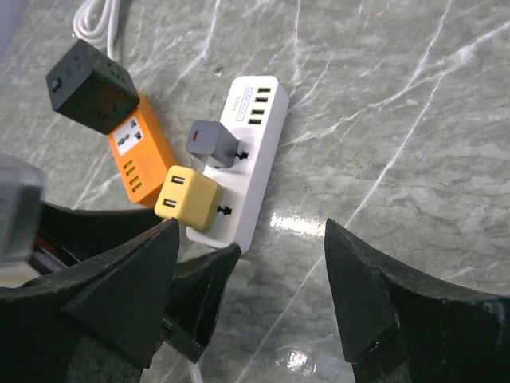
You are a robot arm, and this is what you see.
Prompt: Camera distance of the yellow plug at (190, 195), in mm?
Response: It's about 229 millimeters away.

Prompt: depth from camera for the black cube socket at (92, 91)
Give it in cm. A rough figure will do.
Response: Its depth is about 30 centimeters.

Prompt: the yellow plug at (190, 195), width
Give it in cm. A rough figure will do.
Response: I'd estimate 5 centimeters.

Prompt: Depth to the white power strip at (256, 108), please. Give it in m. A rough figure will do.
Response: Looks like 0.28 meters.

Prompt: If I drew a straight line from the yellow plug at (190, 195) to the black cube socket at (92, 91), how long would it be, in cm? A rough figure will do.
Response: Roughly 16 centimeters in a straight line.

